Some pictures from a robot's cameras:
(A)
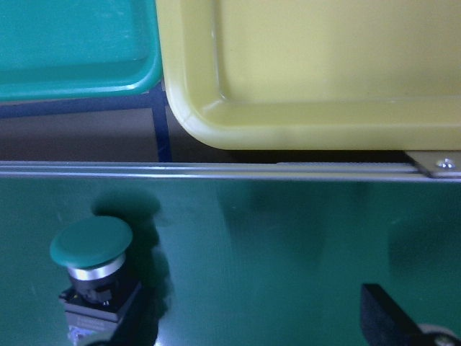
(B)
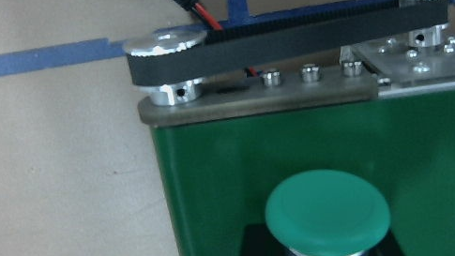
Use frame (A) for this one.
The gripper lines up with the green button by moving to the left.
